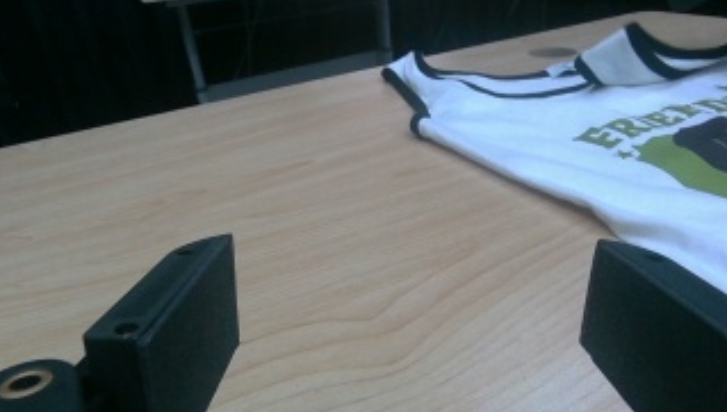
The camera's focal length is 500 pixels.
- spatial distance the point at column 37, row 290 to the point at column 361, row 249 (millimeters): 155
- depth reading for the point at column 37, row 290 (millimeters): 232
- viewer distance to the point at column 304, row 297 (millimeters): 210
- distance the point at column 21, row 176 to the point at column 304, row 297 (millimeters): 278
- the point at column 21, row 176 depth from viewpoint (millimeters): 361
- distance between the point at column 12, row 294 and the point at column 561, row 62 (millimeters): 472
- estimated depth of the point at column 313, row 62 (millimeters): 2039
